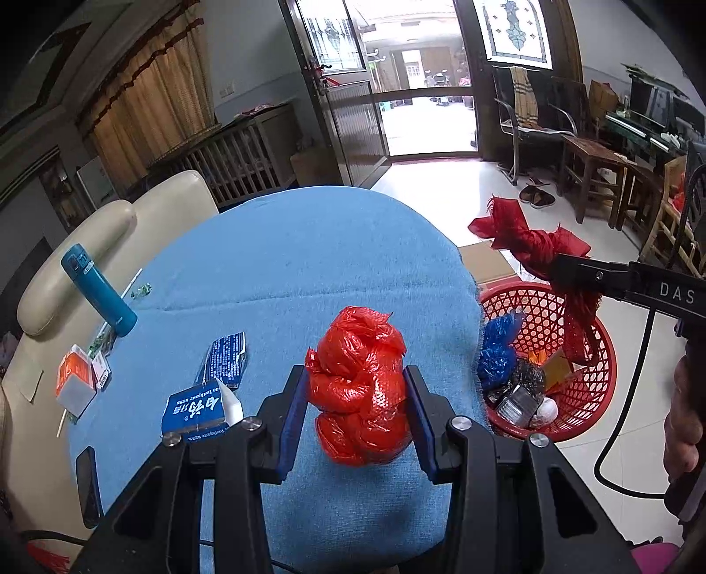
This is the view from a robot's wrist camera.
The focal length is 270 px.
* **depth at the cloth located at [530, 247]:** 0.150m.
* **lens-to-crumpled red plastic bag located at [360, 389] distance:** 0.109m.
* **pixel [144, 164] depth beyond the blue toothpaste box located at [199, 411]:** 2.245m.
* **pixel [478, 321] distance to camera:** 0.290m.
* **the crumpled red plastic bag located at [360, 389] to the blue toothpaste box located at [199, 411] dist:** 0.208m.
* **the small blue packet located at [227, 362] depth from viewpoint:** 0.286m.
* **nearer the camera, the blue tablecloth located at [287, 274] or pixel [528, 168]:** The blue tablecloth located at [287, 274].
